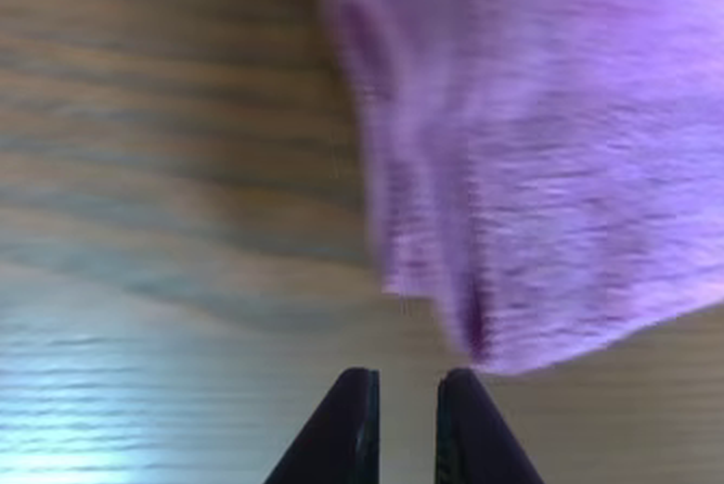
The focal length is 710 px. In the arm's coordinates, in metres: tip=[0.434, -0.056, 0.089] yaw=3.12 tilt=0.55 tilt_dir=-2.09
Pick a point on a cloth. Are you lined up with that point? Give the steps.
Cloth: pixel (599, 7)
Where the gripper would land: (300, 285)
Offset right in the image ≈ 0.067 m
Offset up in the image ≈ 0.072 m
Image right, in the arm's axes = (cos(yaw), sin(yaw)) = (cos(3.12), sin(3.12)) = (-1.000, 0.022)
Image up, in the arm's axes = (-sin(yaw), cos(yaw)) = (-0.022, -1.000)
Move = offset right × image right + offset up × image up = 0.067 × (-1.000, 0.022) + 0.072 × (-0.022, -1.000) = (-0.069, -0.071) m
Target = tip + move = (0.434, -0.056) + (-0.069, -0.071) = (0.365, -0.127) m
Distance to move = √((-0.069)² + (-0.071)²) = 0.099 m
Lined up (within 0.02 m)? 0.099 ≥ 0.02, so no
